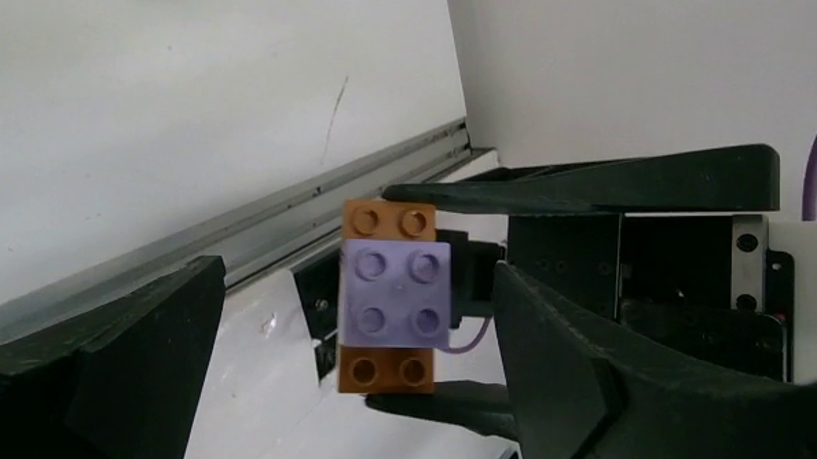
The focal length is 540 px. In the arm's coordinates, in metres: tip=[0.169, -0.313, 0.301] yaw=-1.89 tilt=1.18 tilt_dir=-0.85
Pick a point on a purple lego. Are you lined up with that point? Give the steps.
Purple lego: at (394, 281)
Where the gripper would land if lowered straight down: (11, 248)
Error right in the image ≈ 0.019 m
Error up in the image ≈ -0.004 m
Image right, in the arm's axes = (cos(yaw), sin(yaw)) = (cos(-1.89), sin(-1.89)) = (-0.314, -0.949)
Image up, in the arm's axes = (-sin(yaw), cos(yaw)) = (0.949, -0.314)
Move = error right × image right + error up × image up = 0.019 × (-0.314, -0.949) + (-0.004) × (0.949, -0.314) = (-0.010, -0.017) m
New position = tip + move = (0.169, -0.313) + (-0.010, -0.017) = (0.159, -0.330) m
Length of the move = √((-0.010)² + (-0.017)²) = 0.01972 m
Lined up (within 0.02 m)? 0.01972 < 0.02, so yes
